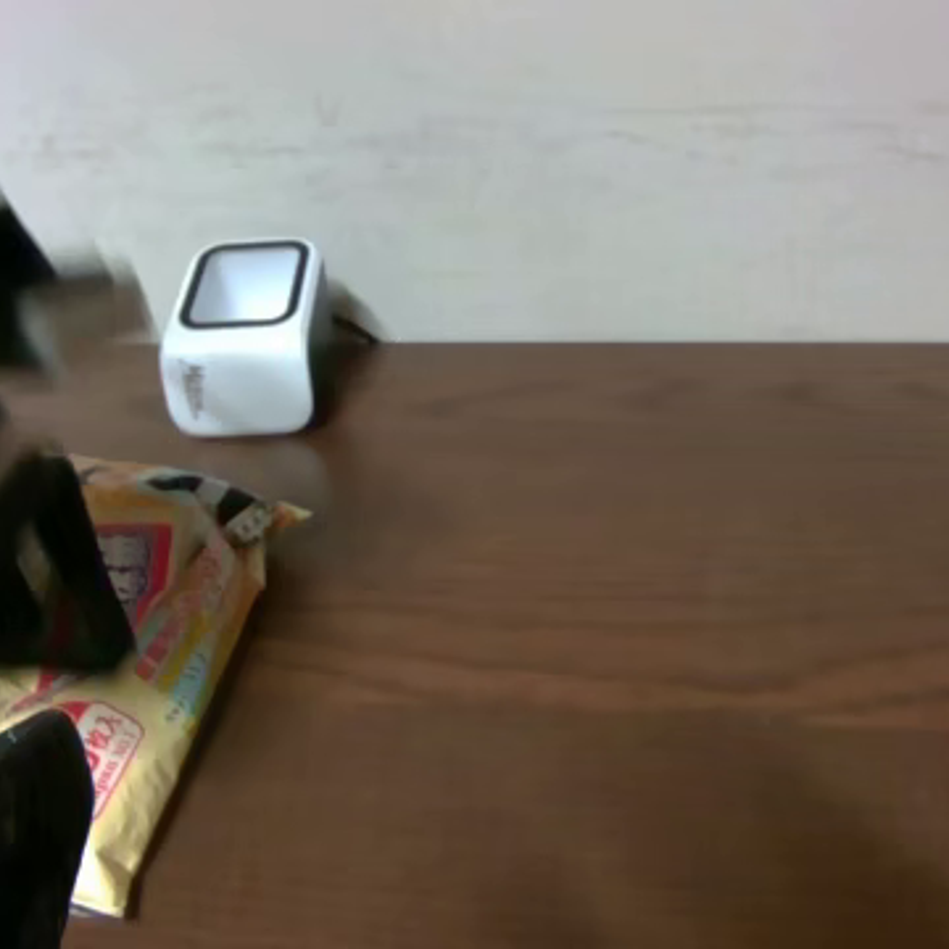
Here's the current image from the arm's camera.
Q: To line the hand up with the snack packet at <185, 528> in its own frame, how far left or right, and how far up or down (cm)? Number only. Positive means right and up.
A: [-13.5, -9.7]
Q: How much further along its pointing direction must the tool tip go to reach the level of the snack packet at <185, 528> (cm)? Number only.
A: 23.9
